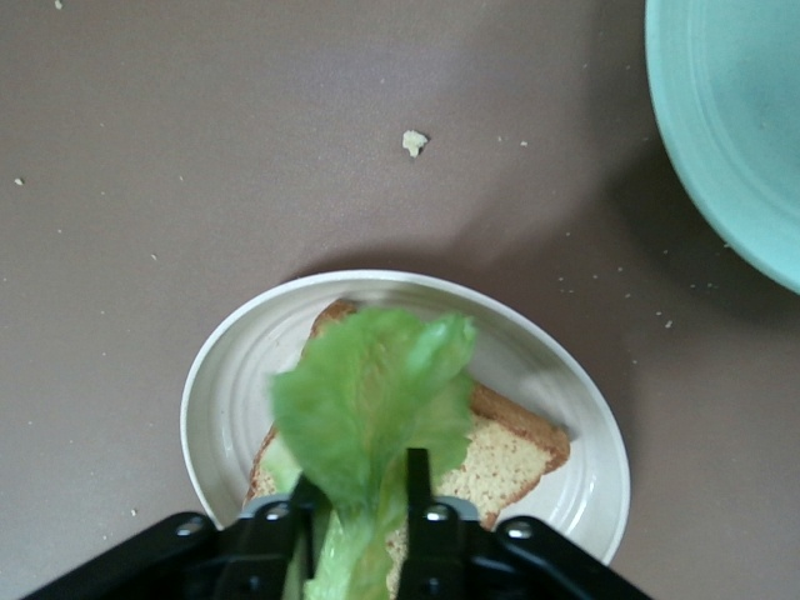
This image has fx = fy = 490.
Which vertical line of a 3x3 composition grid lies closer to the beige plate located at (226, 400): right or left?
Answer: left
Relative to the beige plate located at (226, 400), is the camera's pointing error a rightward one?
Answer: yes
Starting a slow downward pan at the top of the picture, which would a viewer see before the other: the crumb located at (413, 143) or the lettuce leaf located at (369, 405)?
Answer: the crumb
